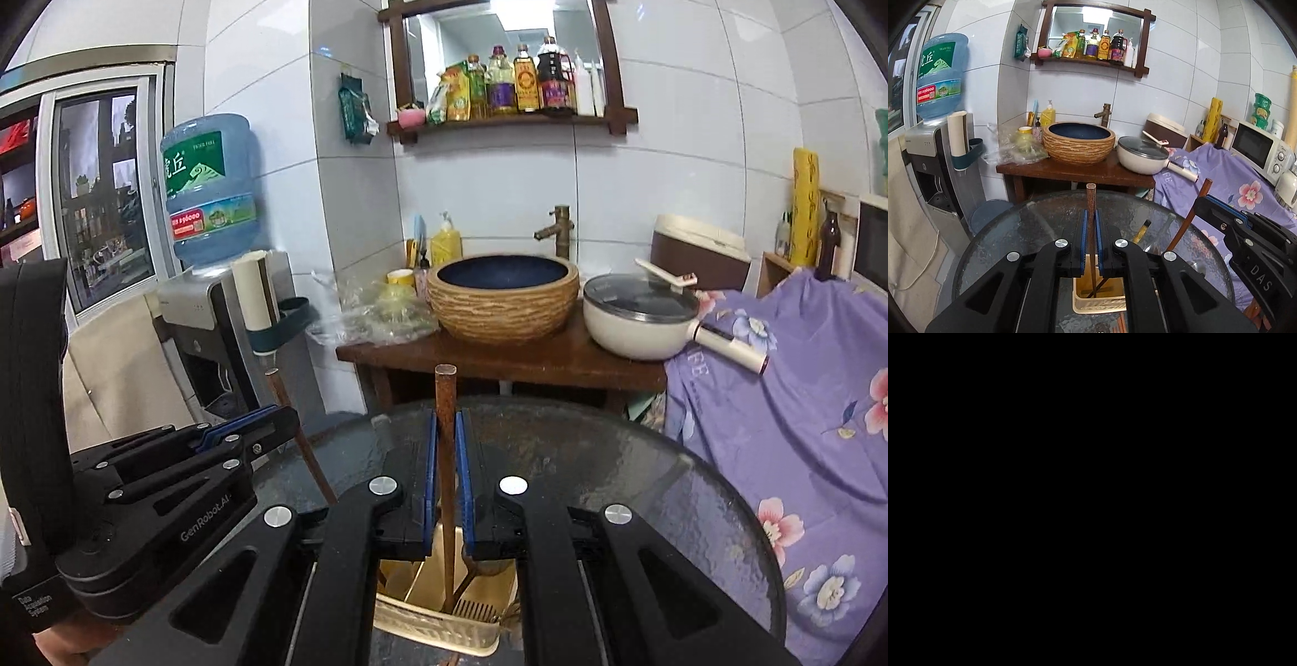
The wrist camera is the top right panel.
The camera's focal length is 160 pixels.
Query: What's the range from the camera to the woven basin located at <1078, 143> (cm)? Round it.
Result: Estimated at 66 cm.
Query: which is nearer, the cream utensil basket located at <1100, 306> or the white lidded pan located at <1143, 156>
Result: The cream utensil basket is the nearer one.
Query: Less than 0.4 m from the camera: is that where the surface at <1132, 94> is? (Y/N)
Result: N.
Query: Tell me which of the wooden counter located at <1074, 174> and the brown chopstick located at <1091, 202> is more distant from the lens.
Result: The wooden counter is further.
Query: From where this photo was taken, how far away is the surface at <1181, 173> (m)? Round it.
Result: Depth: 0.70 m.
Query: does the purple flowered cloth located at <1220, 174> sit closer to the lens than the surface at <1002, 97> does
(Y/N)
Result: N.
